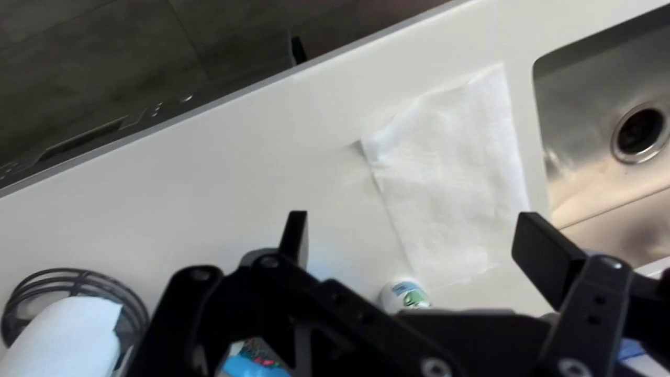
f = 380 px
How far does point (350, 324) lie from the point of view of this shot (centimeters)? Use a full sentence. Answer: Point (350, 324) is at a depth of 8.3 centimeters.
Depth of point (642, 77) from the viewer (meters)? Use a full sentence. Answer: Point (642, 77) lies at roughly 0.618 meters from the camera.
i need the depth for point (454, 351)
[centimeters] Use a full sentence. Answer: Relative to the camera, point (454, 351) sits at a depth of 8.3 centimeters.
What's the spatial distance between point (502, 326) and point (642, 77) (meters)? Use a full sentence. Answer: The actual distance between point (502, 326) and point (642, 77) is close to 0.725 meters.
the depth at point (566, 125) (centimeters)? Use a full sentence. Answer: Relative to the camera, point (566, 125) sits at a depth of 64.2 centimeters.
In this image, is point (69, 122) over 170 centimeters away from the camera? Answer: No
